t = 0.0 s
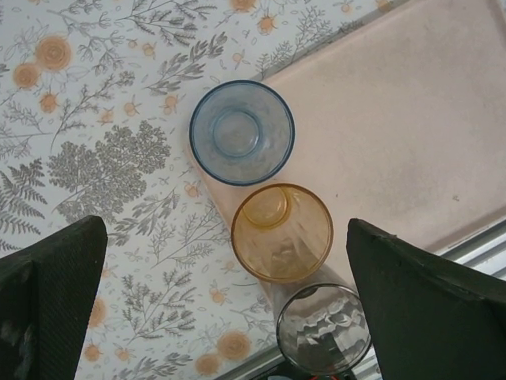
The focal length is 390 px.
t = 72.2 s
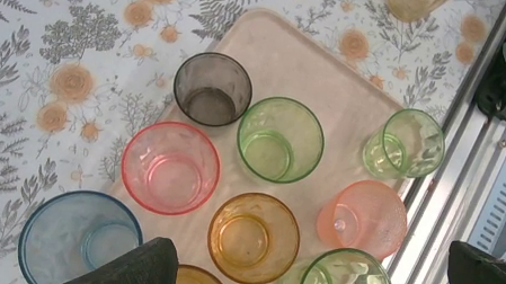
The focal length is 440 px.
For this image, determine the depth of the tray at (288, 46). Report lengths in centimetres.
Approx. 52.5 cm

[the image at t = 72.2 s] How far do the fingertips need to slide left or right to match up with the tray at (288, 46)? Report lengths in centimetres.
Left 2.7 cm

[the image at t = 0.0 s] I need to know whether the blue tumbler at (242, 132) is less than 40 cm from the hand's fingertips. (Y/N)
Y

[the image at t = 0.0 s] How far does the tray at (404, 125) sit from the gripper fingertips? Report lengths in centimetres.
Approx. 37.2 cm

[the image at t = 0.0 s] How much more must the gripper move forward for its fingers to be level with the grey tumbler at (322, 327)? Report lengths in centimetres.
Approx. 3.6 cm

